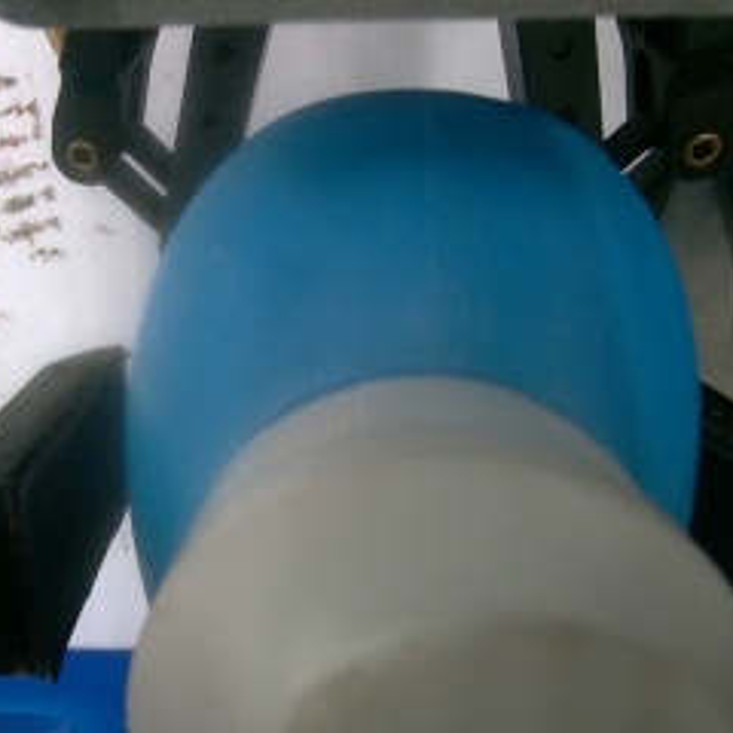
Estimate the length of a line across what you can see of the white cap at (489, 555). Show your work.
Actual size ~ 4.1 cm
Edges: (181, 555), (703, 555)
Apparent size = 703 - 181 = 522 px
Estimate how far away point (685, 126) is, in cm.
9.4
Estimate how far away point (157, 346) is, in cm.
8.0
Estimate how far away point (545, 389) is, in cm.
6.6
